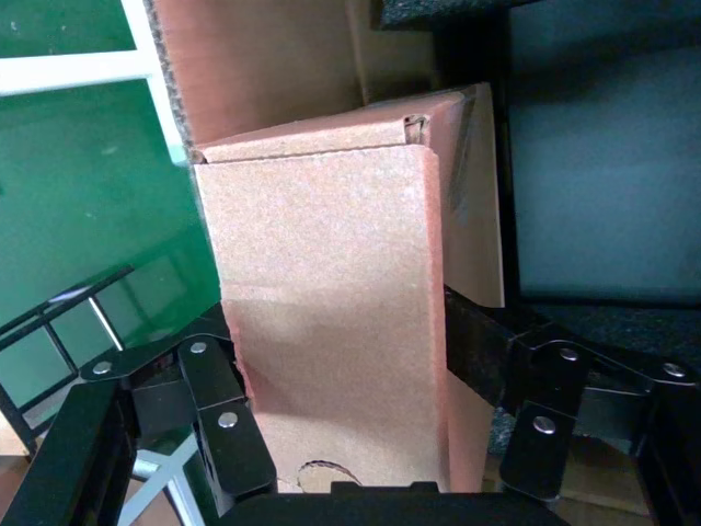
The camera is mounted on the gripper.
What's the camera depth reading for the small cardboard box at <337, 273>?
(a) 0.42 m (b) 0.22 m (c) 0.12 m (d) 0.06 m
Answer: c
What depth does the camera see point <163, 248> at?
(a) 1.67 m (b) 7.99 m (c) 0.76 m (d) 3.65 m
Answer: a
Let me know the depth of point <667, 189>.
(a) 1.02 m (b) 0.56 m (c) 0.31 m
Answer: c
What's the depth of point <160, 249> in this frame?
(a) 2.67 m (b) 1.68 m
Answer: b
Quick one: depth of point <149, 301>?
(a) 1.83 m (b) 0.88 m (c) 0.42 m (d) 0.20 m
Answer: a
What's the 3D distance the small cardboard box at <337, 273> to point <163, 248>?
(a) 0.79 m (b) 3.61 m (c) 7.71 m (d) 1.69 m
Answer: d
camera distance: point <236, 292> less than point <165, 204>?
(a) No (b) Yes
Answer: b
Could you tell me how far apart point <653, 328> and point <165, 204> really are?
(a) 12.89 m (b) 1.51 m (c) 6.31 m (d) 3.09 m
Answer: b
